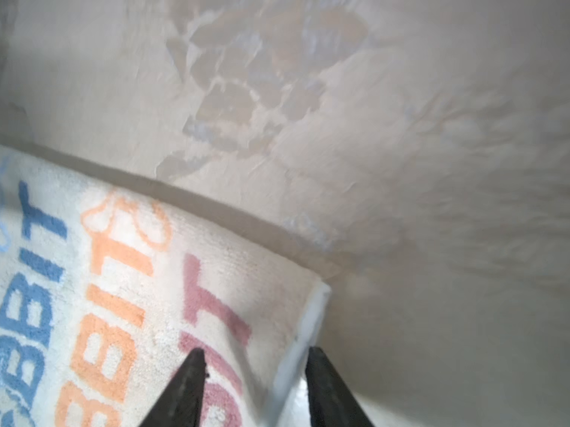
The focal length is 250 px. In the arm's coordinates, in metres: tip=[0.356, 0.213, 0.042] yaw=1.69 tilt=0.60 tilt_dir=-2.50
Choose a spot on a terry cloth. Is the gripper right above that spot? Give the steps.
Terry cloth: at (96, 281)
Spot straight below the gripper: (259, 356)
Gap right in the picture ≈ -0.094 m
Gap up in the picture ≈ 0.021 m
Picture right, in the arm's axes = (cos(yaw), sin(yaw)) = (cos(1.69), sin(1.69)) = (-0.119, 0.993)
Picture up, in the arm's axes = (-sin(yaw), cos(yaw)) = (-0.993, -0.119)
Move = gap right × picture right + gap up × picture up = -0.094 × (-0.119, 0.993) + 0.021 × (-0.993, -0.119) = (-0.010, -0.096) m
New position = tip + move = (0.356, 0.213) + (-0.010, -0.096) = (0.346, 0.117) m
Distance to move = √((-0.010)² + (-0.096)²) = 0.097 m
Lined up (within 0.02 m)? 0.097 ≥ 0.02, so no
